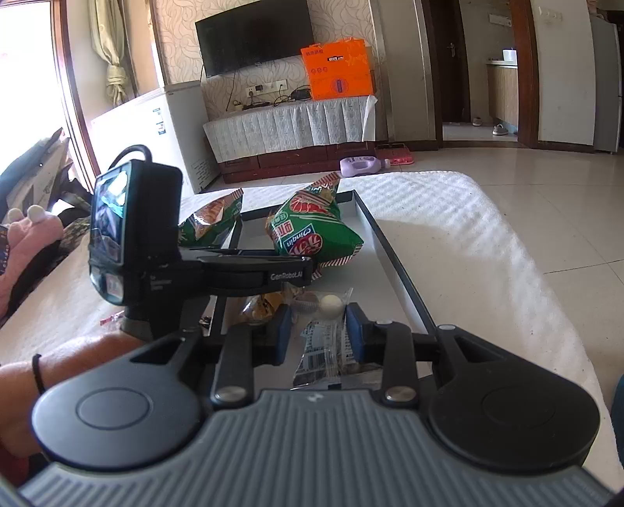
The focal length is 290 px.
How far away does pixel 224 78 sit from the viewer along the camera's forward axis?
2.066 meters

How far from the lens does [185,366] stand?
6.5cm

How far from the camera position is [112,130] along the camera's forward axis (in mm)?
1733

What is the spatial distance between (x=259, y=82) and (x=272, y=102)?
208 mm

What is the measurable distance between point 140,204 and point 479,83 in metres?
3.887

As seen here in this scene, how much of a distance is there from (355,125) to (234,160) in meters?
0.926

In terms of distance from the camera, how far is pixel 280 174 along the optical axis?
2073mm

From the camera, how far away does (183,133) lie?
5.996 feet

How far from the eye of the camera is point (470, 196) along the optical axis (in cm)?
42.1

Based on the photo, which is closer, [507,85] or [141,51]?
[141,51]

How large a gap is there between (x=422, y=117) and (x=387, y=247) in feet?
7.087

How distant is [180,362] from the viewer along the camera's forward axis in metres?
0.065

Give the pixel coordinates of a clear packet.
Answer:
[324,347]

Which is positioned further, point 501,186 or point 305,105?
point 305,105

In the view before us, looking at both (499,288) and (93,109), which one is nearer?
(499,288)

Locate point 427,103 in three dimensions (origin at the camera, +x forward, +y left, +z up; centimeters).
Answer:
(198.1, -86.2, 108.1)

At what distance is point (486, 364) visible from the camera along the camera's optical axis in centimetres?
6.2

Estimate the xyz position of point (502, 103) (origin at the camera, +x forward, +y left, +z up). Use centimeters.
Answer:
(253.8, -211.4, 156.6)
